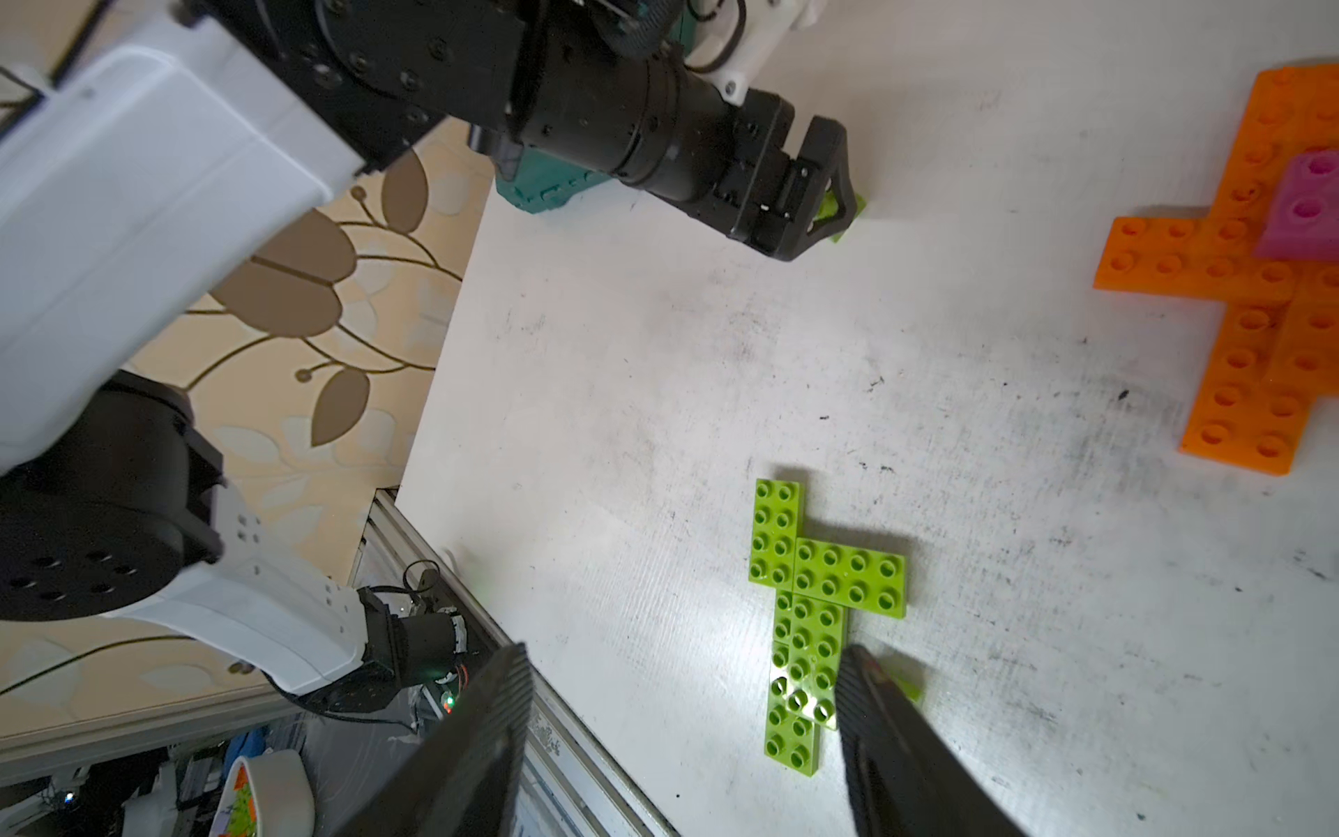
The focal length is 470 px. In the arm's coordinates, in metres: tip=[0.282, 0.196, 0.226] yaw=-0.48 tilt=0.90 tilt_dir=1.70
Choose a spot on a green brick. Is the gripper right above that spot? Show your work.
Green brick: at (848, 577)
Where the gripper would land: (903, 589)
Error right in the picture ~ -0.028 m
Error up in the picture ~ 0.004 m
Picture right, in the arm's axes = (cos(yaw), sin(yaw)) = (cos(-0.48), sin(-0.48)) = (0.887, -0.462)
Picture up, in the arm's axes = (-sin(yaw), cos(yaw)) = (0.462, 0.887)
Move = error right * picture right + error up * picture up = -0.028 * (0.887, -0.462) + 0.004 * (0.462, 0.887) = (-0.023, 0.016) m
Target = tip + move = (0.282, 0.196) + (-0.023, 0.016) = (0.259, 0.212) m
Length of the move = sqrt((-0.023)**2 + 0.016**2) = 0.028 m
Lined up (within 0.02 m)? 0.028 >= 0.02, so no
